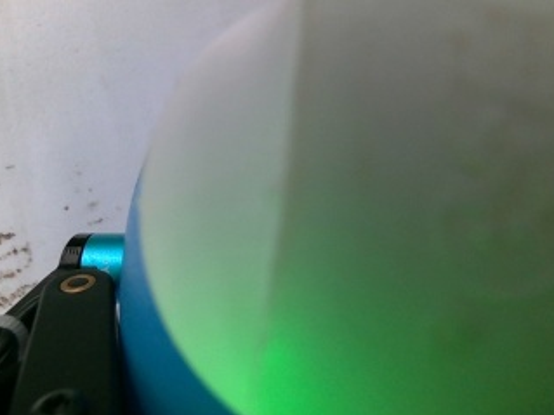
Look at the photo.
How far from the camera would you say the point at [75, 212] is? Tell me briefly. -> The depth of the point at [75, 212] is 20.8 centimeters.
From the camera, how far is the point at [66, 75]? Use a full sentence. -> The camera sees the point at [66, 75] at a depth of 23.3 centimeters.
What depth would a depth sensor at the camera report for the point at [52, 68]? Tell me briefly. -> The scene depth at the point at [52, 68] is 23.3 centimeters.
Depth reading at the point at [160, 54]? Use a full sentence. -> Relative to the camera, the point at [160, 54] sits at a depth of 24.5 centimeters.
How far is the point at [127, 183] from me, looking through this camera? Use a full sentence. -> From the lens, the point at [127, 183] is about 21.7 centimeters away.
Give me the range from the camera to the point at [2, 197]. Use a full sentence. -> The point at [2, 197] has a depth from the camera of 20.6 centimeters.
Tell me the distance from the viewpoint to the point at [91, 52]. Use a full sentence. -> Measured from the camera, the point at [91, 52] is 24.0 centimeters away.
